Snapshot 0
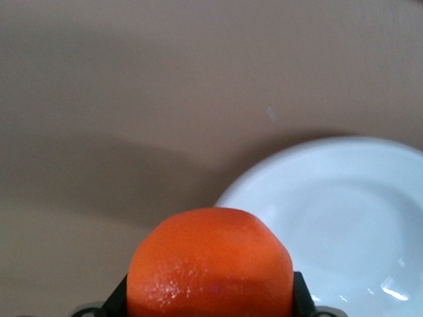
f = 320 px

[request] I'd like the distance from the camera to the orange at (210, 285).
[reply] 11.6 cm
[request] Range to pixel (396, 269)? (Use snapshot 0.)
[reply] 25.5 cm
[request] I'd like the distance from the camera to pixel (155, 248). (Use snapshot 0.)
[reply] 12.9 cm
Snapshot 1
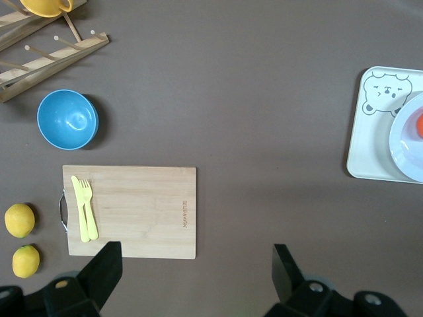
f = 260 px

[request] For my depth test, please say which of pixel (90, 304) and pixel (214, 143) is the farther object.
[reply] Pixel (214, 143)
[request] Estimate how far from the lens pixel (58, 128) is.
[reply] 59.8 cm
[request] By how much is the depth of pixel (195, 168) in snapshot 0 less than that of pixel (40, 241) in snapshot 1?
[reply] 40.9 cm
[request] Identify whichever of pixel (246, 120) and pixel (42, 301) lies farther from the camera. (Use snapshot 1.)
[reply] Pixel (246, 120)
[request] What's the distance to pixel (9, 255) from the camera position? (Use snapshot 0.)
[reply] 30.9 cm
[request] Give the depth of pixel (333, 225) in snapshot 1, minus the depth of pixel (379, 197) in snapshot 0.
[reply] 41.6 cm
